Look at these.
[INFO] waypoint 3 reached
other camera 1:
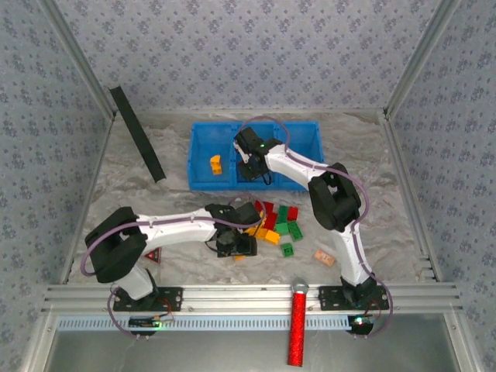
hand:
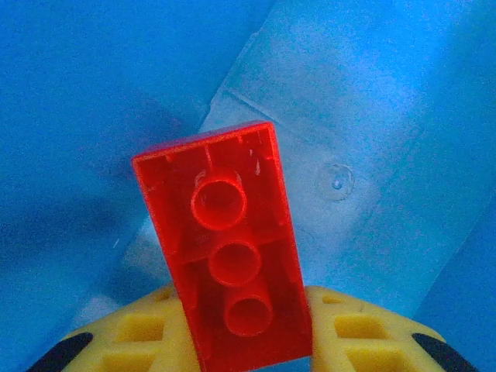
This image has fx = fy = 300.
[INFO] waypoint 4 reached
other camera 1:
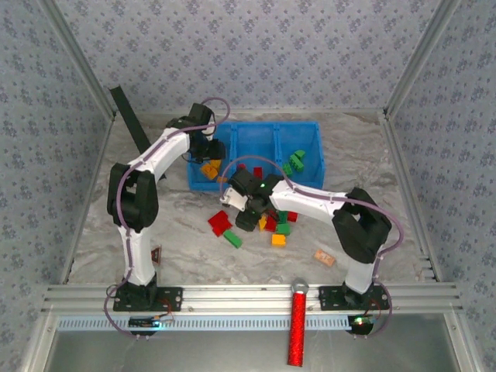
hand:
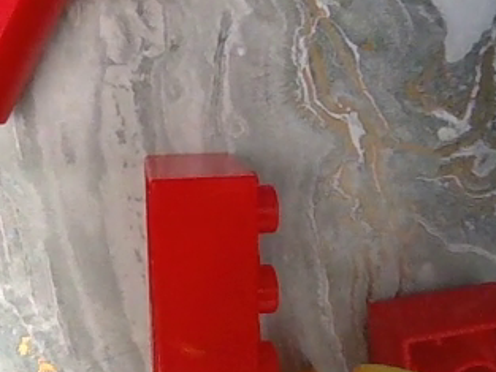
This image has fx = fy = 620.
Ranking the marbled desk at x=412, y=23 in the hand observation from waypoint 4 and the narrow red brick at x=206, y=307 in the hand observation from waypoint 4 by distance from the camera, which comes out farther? the marbled desk
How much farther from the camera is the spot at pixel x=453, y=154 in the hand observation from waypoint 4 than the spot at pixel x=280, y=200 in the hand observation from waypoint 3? 7.8 cm
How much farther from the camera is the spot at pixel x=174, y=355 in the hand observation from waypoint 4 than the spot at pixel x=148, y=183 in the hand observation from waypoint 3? 4.4 cm
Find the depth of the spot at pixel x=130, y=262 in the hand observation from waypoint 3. roughly 12.7 cm
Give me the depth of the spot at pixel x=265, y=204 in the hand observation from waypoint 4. roughly 11.6 cm
